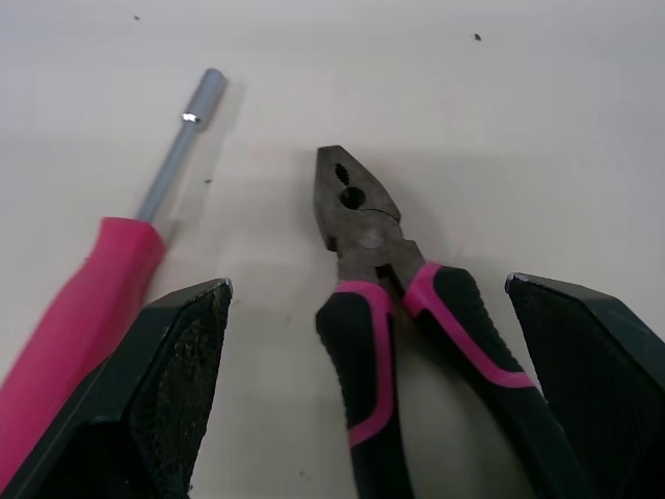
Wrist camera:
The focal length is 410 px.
distance from camera to the spot at (212, 255) (m)? Format: JSON
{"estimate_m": 0.142}
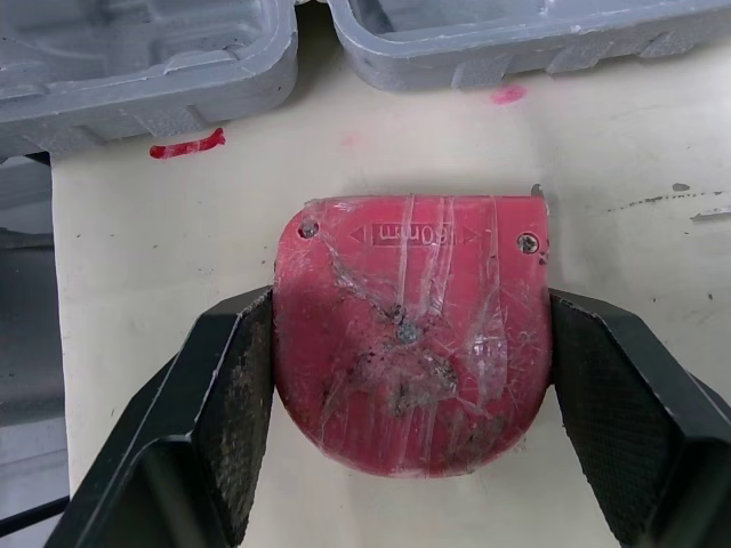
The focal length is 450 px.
distance from camera to the spot at (334, 378) (m)? Format: JSON
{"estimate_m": 0.086}
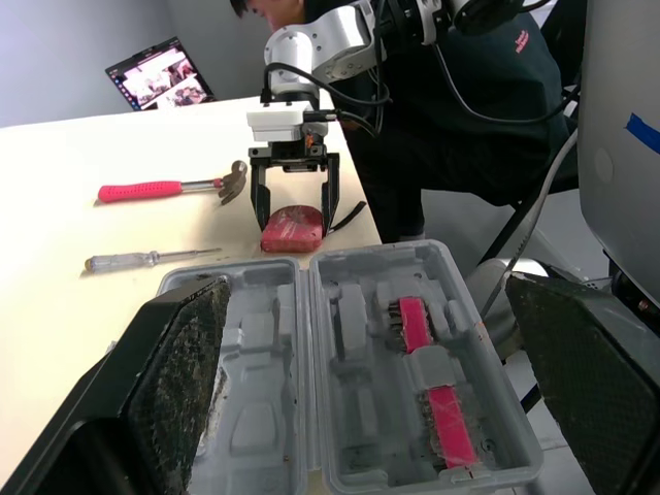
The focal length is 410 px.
distance from camera to the spot at (161, 348) (m)? Format: JSON
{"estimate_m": 0.064}
